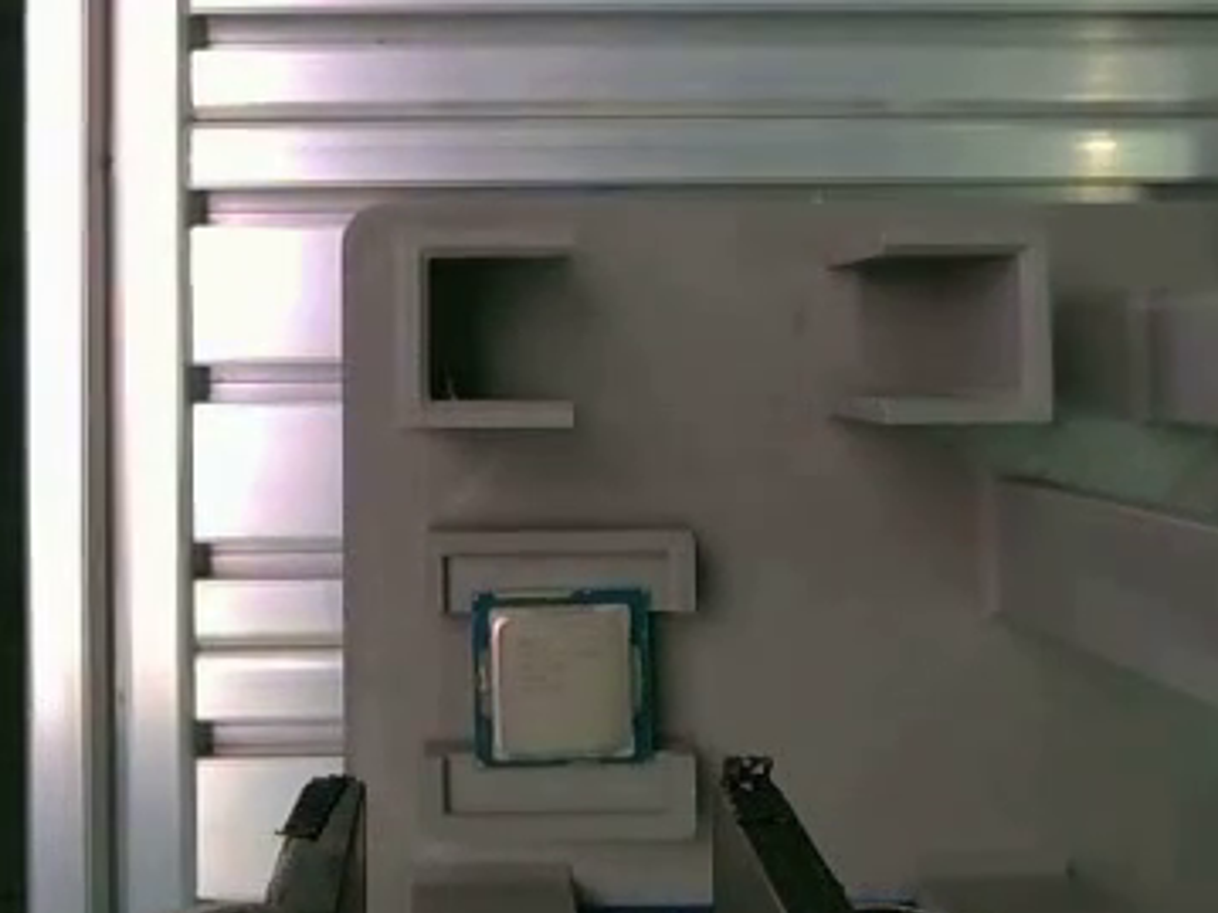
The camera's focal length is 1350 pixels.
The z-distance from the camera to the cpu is 28.1 cm.
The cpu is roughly 3.8 cm across.
